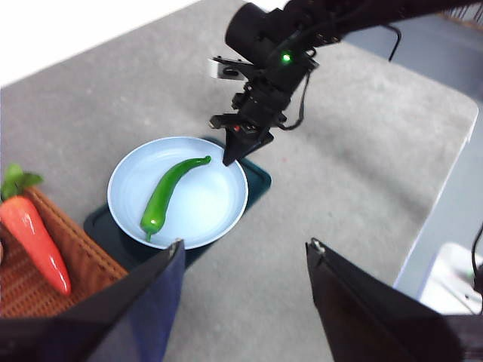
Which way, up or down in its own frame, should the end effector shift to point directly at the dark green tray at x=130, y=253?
down
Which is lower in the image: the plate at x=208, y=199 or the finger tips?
The finger tips
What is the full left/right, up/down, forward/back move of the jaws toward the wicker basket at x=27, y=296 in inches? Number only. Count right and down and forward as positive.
(-10.6, +8.1, +9.4)
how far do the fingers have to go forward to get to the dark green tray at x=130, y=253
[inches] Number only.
12.0
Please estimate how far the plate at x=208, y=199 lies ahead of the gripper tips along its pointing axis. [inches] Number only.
15.5
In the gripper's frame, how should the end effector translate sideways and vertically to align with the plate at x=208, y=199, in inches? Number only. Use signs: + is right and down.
(-2.5, +5.8)
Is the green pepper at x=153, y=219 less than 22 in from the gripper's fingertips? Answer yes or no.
Yes
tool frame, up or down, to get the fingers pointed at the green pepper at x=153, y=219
down
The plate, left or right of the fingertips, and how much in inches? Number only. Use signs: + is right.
-2.5
